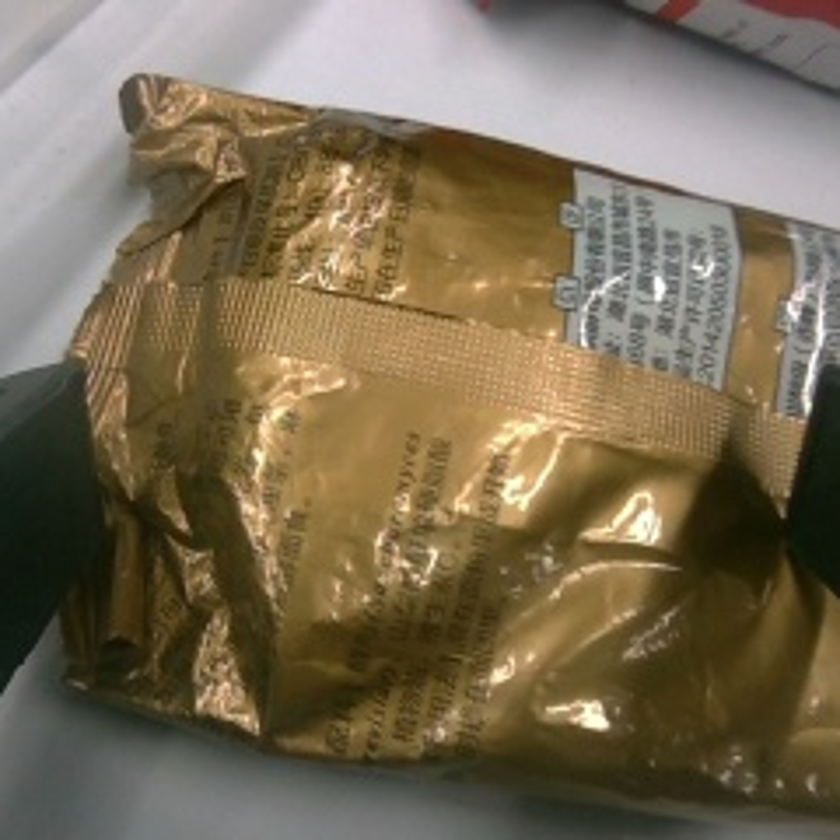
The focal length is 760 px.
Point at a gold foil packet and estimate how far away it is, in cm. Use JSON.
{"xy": [456, 355], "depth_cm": 9.3}
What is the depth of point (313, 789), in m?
0.095
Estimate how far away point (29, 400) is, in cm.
7.7
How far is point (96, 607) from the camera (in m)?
0.091
